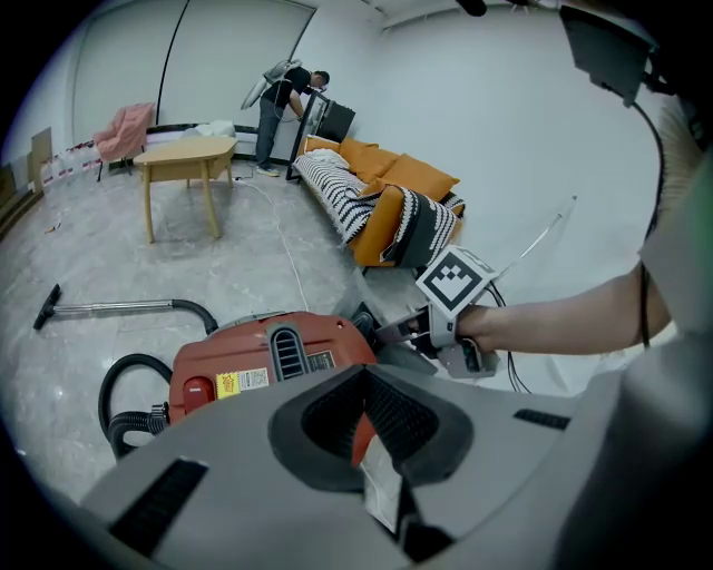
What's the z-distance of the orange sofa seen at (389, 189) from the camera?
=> 61.9 centimeters
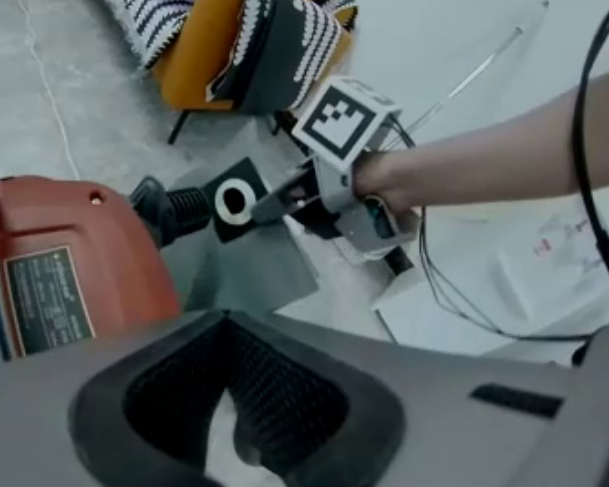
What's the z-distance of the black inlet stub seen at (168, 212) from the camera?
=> 22.6 centimeters
